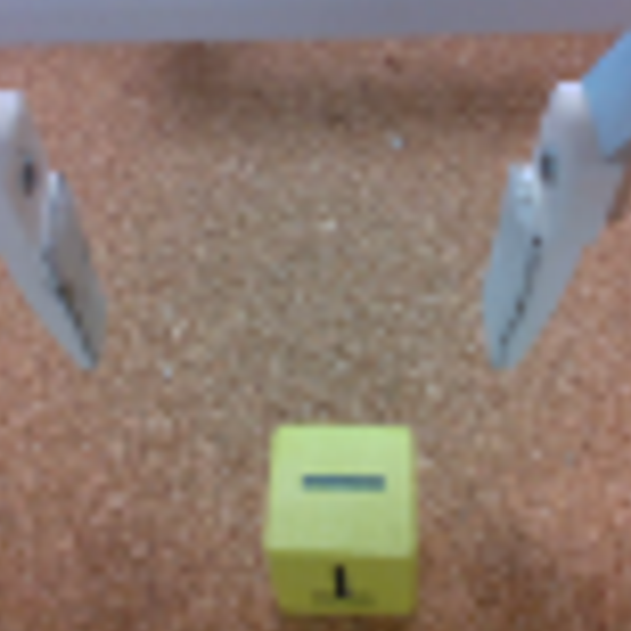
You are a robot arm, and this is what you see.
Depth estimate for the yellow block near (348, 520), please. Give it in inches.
7.8 in

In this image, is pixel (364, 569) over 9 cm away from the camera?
yes

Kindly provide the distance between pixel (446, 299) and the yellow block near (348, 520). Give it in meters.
0.108 m

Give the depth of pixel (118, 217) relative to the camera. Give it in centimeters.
32.3 cm

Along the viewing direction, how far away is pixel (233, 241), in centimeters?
31.0 cm

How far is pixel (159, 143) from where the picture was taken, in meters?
0.349 m

